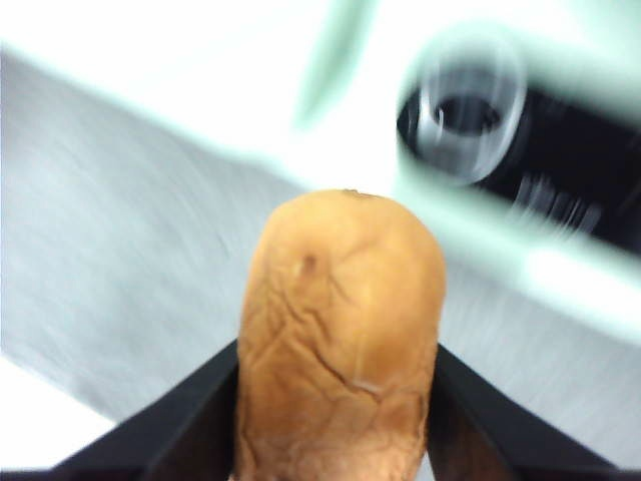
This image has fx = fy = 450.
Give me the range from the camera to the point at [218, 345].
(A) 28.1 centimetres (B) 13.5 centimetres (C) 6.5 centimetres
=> (A) 28.1 centimetres
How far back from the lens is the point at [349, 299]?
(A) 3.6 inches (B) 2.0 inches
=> (A) 3.6 inches
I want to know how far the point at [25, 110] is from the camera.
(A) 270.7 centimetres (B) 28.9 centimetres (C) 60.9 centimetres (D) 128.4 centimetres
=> (B) 28.9 centimetres
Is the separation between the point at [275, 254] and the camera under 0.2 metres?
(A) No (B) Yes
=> (B) Yes
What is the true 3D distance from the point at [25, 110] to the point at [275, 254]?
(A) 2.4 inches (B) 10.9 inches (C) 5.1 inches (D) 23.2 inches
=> (B) 10.9 inches
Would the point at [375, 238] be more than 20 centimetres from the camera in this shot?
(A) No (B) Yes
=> (A) No
